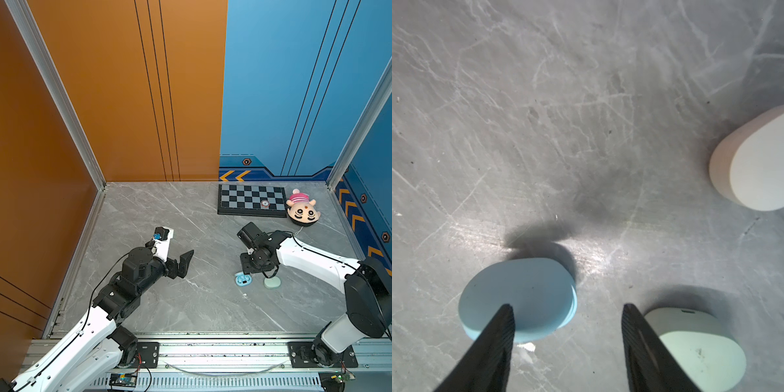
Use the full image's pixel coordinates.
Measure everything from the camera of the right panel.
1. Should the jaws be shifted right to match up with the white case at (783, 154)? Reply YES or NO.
YES
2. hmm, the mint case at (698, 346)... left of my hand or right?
Right
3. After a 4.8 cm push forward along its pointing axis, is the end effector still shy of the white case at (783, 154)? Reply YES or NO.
NO
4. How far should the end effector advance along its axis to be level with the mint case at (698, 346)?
1.3 cm
